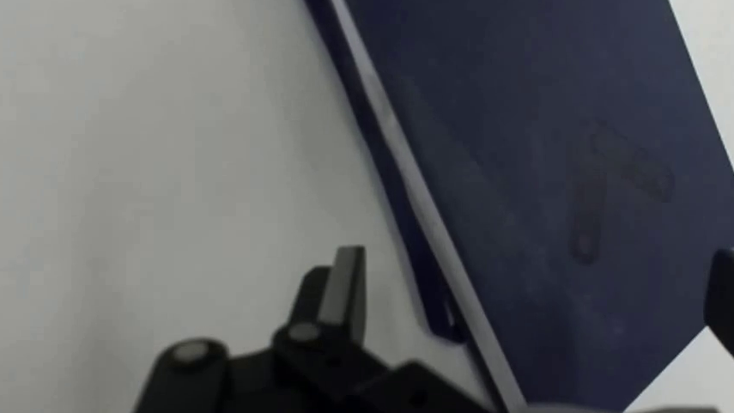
What depth does the camera see the book located at (518, 59) at?
Approximately 20.4 cm

Give the 3D distance separating the point at (540, 128) and the point at (165, 43).
Approximately 11.8 cm

How much farther from the camera is the point at (540, 128) than the point at (317, 288)?
Approximately 6.2 cm

Tell which is farther away: the point at (165, 43) or the point at (698, 21).
The point at (698, 21)

distance camera the point at (533, 232)
Approximately 20.1 cm

Estimate the camera's range to the point at (482, 128).
Approximately 19.5 cm

distance from camera to the point at (543, 304)?
Approximately 20.0 cm

